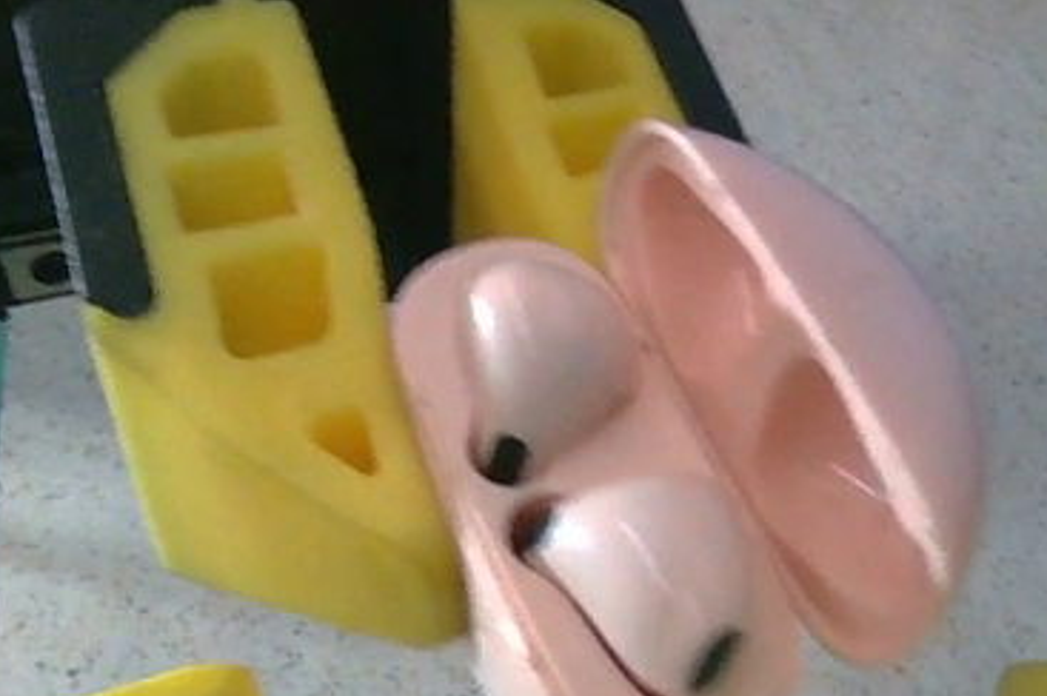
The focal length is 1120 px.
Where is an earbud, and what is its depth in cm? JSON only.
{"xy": [646, 551], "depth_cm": 7.7}
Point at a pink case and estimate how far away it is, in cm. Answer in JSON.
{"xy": [805, 377], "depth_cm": 8.4}
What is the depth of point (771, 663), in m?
0.08
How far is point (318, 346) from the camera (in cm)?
9.6
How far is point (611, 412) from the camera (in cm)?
8.9
